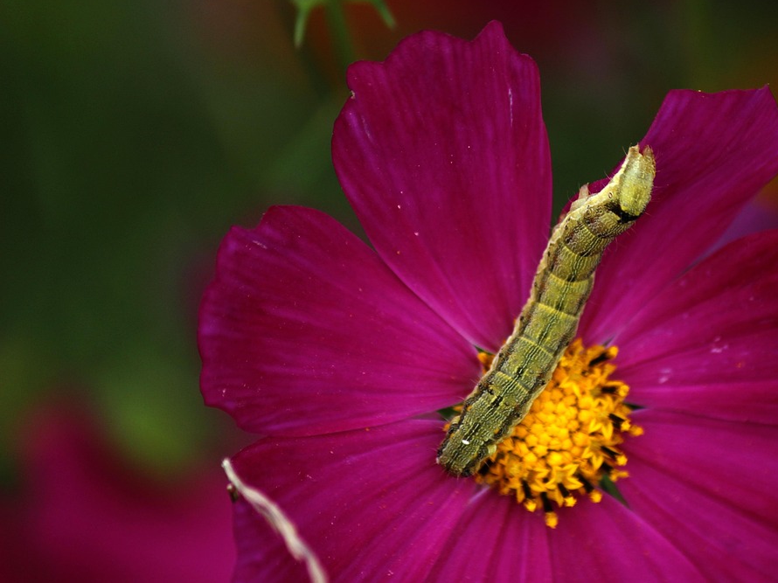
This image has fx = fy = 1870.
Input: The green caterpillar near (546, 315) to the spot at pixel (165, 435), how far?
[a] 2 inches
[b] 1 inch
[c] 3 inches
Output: c
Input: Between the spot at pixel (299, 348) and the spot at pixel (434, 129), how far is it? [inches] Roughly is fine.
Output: 1 inch
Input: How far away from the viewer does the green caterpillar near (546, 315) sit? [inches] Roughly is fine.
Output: 6 inches
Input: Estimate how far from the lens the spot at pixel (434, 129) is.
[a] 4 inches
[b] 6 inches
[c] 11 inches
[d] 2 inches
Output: b
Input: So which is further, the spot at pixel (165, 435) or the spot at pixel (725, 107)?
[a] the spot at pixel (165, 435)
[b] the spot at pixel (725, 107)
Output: a
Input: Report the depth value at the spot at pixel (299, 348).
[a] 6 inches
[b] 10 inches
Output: a
